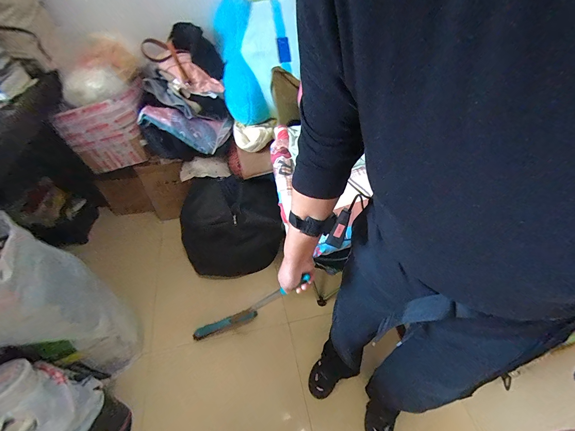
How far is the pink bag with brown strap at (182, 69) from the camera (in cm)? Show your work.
Opposite edges: (144, 40), (221, 93)
Actual span ~ 40.7 cm
Apparent span = sqrt((221 - 144)**2 + (93 - 40)**2) = 93 px
Focal length ~ 260 px
Depth = focal length * actual span / apparent span = 260 * 40.7 / 93 = 113.8 cm
